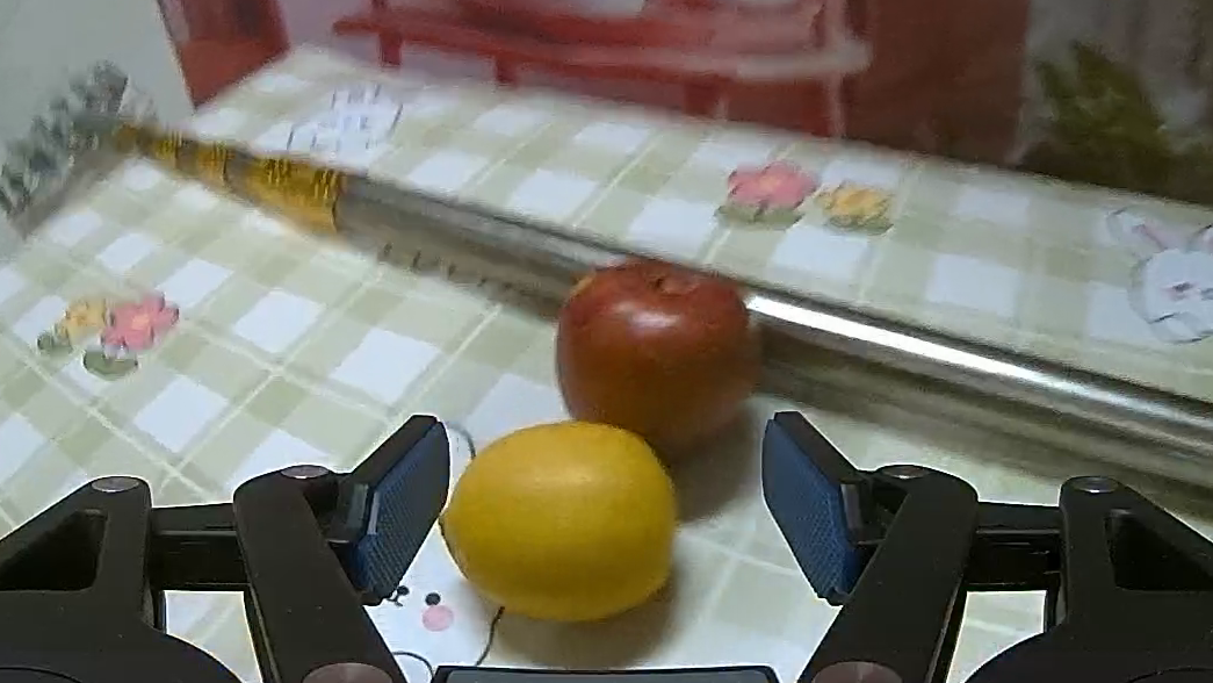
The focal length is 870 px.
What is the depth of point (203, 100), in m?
0.897
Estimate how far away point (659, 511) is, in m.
0.214
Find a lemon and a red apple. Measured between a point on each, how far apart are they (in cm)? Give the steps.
Lemon: at (561, 517), depth ≈ 20.7 cm
Red apple: at (654, 352), depth ≈ 24.2 cm
Difference in the image plane ≈ 4.4 cm
Depth difference = 24.2 - 20.7 = 3.5 cm
Straight-line distance = √(difference in the image plane² + depth difference²) = √(4.4² + 3.5²) = 5.6 cm
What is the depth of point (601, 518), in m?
0.206
